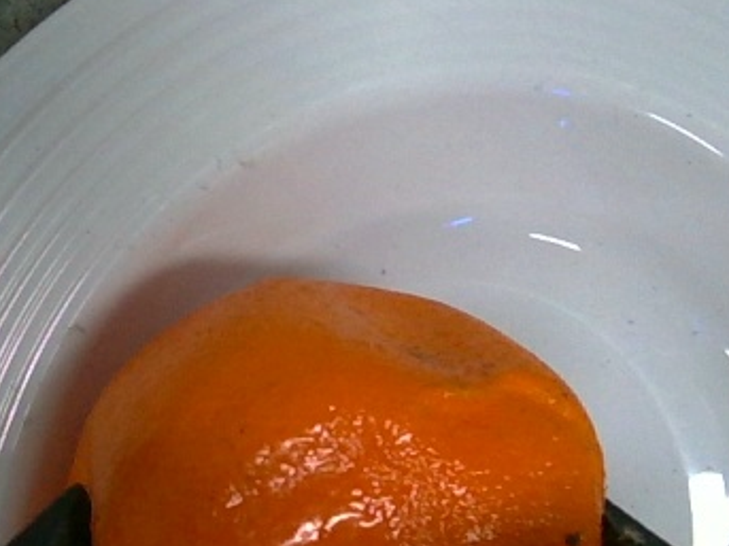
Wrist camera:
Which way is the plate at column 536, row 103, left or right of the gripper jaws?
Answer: Right.
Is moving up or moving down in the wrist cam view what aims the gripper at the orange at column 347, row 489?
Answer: Up.
